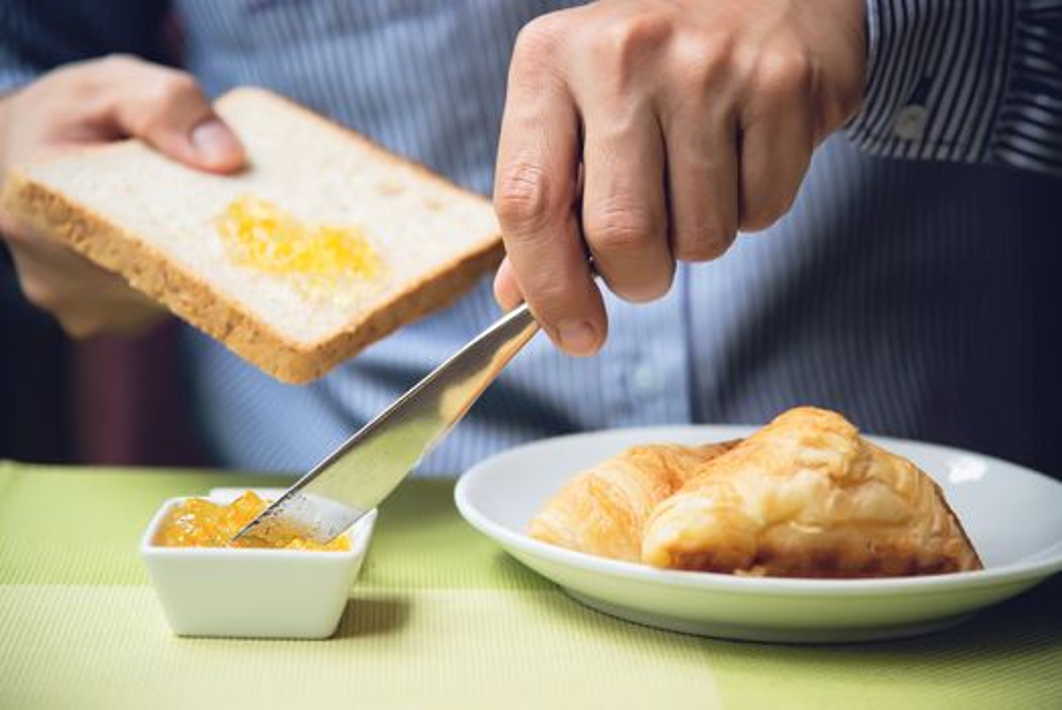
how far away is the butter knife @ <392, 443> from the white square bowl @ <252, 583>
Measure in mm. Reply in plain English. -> The white square bowl @ <252, 583> and the butter knife @ <392, 443> are 69 millimetres apart.
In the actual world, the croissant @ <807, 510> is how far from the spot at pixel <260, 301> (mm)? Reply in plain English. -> The distance from the croissant @ <807, 510> to the spot at pixel <260, 301> is 263 millimetres.
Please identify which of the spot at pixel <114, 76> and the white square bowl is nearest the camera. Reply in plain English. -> Of the white square bowl and the spot at pixel <114, 76>, the one nearer the lens is the white square bowl.
